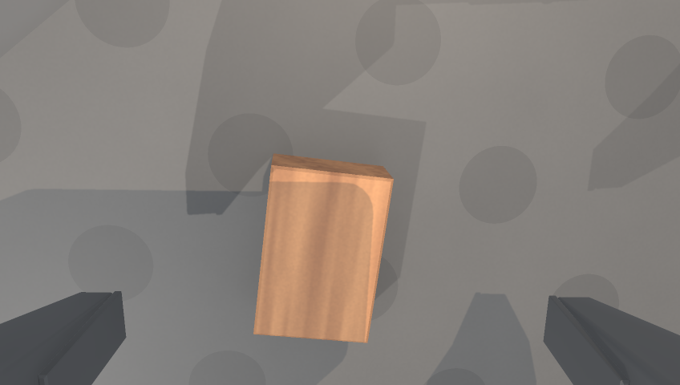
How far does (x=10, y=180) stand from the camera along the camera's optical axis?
12.8 centimetres

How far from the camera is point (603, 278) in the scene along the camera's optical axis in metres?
0.148

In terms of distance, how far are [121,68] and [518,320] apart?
0.121m

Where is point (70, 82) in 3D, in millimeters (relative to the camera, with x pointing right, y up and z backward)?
(-62, 25, -124)

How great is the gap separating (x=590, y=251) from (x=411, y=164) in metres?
0.056

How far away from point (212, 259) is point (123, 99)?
0.044 meters

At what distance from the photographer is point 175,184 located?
0.132 m

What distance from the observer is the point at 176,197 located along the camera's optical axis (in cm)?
13.3

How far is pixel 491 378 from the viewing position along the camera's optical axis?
0.503 feet

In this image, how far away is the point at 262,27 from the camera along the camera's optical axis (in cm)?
12.5

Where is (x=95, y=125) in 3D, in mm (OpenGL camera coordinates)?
(-57, 16, -127)

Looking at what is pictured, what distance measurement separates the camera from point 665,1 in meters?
0.131

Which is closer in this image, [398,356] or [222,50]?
[222,50]

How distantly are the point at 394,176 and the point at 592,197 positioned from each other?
0.054m

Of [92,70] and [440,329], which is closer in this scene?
[92,70]

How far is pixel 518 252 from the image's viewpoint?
14.4 centimetres

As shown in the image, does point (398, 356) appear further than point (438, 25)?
Yes

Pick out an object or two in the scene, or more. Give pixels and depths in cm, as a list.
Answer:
- block (321,248): 12.2 cm
